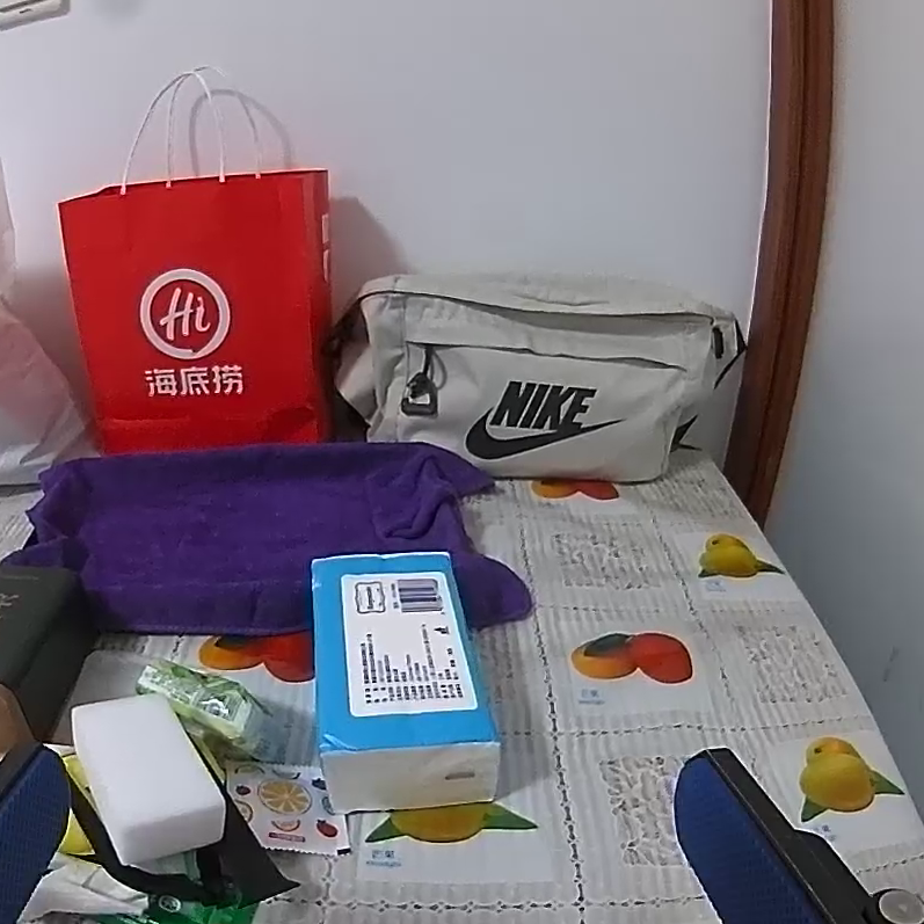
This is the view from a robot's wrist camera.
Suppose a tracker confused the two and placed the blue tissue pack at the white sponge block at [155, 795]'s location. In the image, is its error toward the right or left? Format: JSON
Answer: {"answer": "left"}
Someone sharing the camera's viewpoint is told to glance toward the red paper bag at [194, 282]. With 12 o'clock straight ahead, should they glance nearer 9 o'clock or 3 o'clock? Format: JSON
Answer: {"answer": "9 o'clock"}
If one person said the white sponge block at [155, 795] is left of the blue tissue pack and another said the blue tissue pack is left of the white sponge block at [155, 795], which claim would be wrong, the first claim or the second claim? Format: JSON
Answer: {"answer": "the second claim"}
